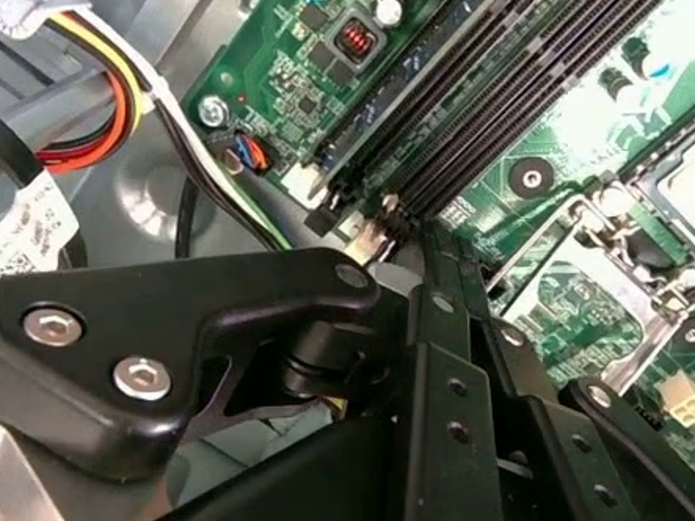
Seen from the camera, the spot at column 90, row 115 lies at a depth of 5.6 in.
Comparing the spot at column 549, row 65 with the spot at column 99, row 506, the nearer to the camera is the spot at column 99, row 506.
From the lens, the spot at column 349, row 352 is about 4.3 in away.
